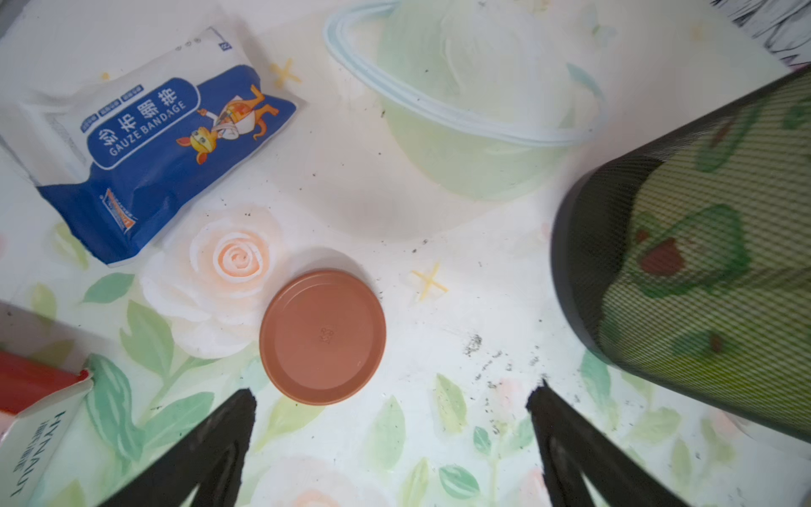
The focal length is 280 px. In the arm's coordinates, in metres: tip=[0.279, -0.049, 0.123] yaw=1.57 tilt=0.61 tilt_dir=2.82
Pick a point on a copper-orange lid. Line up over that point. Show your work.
Copper-orange lid: pixel (322, 333)
Going straight down, the gripper lands at: (366, 343)
Gap right in the picture ~ -0.028 m
Gap up in the picture ~ 0.007 m
Picture right, in the arm's axes = (cos(yaw), sin(yaw)) = (cos(1.57), sin(1.57)) = (0.001, 1.000)
Picture up, in the arm's axes = (-sin(yaw), cos(yaw)) = (-1.000, 0.001)
Move = gap right * picture right + gap up * picture up = -0.028 * (0.001, 1.000) + 0.007 * (-1.000, 0.001) = (-0.007, -0.028) m
Goal = tip + move = (0.279, -0.049) + (-0.007, -0.028) = (0.272, -0.077) m
Distance to move = sqrt((-0.007)**2 + (-0.028)**2) = 0.029 m
Lined up before the move (within 0.02 m)? 0.029 >= 0.02, so no
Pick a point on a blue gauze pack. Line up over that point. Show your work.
Blue gauze pack: pixel (150, 136)
Going straight down, the gripper lands at: (366, 343)
Gap right in the picture ~ -0.122 m
Gap up in the picture ~ 0.114 m
Picture right, in the arm's axes = (cos(yaw), sin(yaw)) = (cos(1.57), sin(1.57)) = (0.001, 1.000)
Picture up, in the arm's axes = (-sin(yaw), cos(yaw)) = (-1.000, 0.001)
Move = gap right * picture right + gap up * picture up = -0.122 * (0.001, 1.000) + 0.114 * (-1.000, 0.001) = (-0.114, -0.122) m
Goal = tip + move = (0.279, -0.049) + (-0.114, -0.122) = (0.165, -0.171) m
Distance to move = sqrt((-0.114)**2 + (-0.122)**2) = 0.167 m
Lined up before the move (within 0.02 m)? 0.167 >= 0.02, so no
